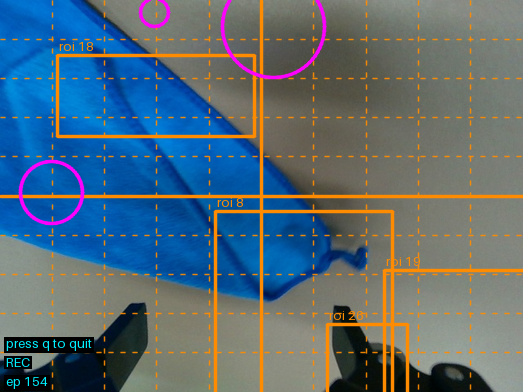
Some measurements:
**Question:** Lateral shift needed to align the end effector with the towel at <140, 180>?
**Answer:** 67 mm left, roughly.

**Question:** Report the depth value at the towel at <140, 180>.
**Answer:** Around 201 mm.

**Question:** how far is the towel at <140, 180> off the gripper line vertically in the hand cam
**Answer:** Target offset 66 mm up.

